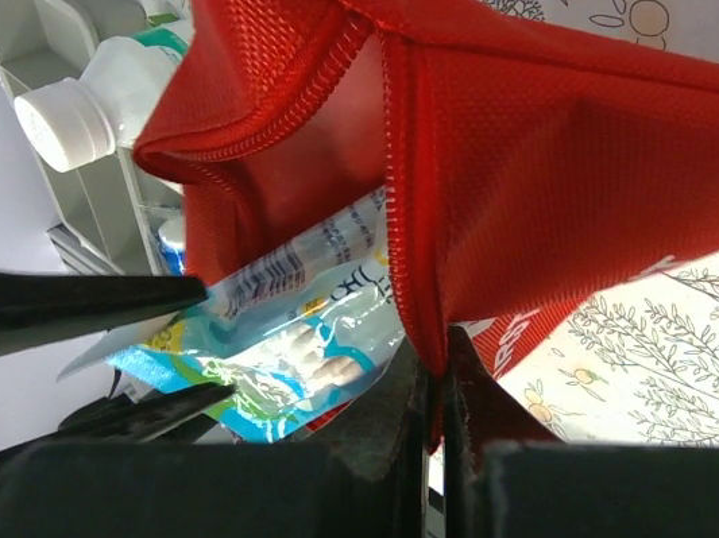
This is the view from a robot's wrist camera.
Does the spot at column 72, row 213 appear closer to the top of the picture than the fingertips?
Yes.
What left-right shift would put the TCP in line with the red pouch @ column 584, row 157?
That's 1.0 in right.
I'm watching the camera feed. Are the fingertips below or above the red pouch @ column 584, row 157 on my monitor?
The fingertips appear below the red pouch @ column 584, row 157 in the shot.
